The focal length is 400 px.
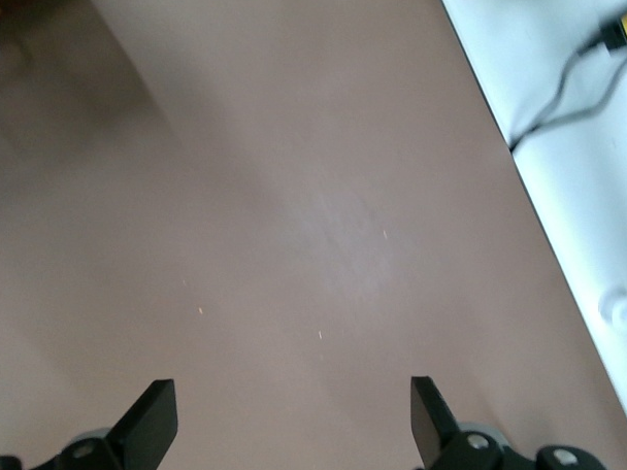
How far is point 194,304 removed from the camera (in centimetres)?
54.7

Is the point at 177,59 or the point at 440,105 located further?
the point at 440,105

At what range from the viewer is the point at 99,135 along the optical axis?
489mm

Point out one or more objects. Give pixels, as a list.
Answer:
- black cable (580, 115)

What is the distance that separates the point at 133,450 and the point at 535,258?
61.9 centimetres

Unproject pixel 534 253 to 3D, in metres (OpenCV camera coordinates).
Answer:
(0.335, 0.027, 0.595)

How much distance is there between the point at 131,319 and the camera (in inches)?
21.23

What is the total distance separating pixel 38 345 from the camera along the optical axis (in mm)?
530

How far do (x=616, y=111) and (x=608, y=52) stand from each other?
0.260 ft

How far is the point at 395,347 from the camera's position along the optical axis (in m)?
0.599

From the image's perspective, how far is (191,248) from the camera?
20.92 inches

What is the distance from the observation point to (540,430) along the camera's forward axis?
0.663 metres

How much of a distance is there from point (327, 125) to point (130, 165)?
9.99 inches

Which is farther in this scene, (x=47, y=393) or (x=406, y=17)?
(x=47, y=393)

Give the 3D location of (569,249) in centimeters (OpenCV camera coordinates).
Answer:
(38.5, 2.2, 58.8)

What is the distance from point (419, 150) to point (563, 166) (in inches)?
8.31

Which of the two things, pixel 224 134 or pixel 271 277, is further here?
pixel 271 277

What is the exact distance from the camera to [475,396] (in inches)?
24.98
